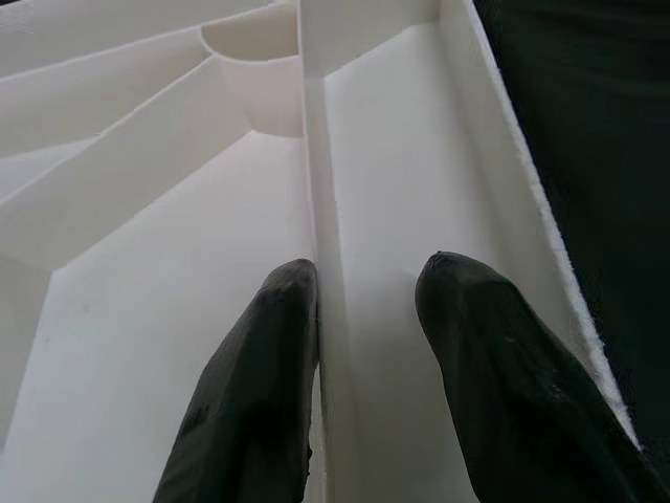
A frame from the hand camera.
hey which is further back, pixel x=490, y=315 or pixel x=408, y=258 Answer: pixel x=408, y=258
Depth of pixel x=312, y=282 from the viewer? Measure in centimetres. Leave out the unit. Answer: 9.1
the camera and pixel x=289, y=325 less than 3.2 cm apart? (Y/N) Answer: N.
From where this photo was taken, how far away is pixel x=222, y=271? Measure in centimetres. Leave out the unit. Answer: 14.7
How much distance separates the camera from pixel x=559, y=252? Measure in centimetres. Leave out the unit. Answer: 9.7
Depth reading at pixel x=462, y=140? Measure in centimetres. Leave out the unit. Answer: 14.5
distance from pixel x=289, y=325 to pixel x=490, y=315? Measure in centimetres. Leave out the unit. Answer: 3.3
